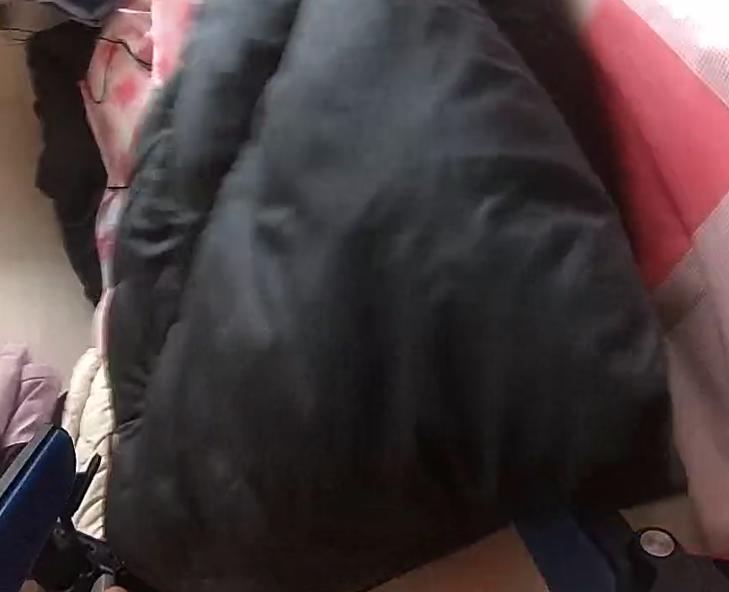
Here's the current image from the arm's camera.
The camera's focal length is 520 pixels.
| point (44, 367) z distance from camera | 24.7 in |
| depth to point (82, 381) | 24.8 in |
| estimated depth of point (73, 208) | 34.5 in |
| nearer to lens (point (139, 67) / point (73, 310)) | point (139, 67) |
| Euclidean distance point (67, 338) to point (22, 120) | 26.9 in |
| depth at point (67, 338) | 39.0 in |
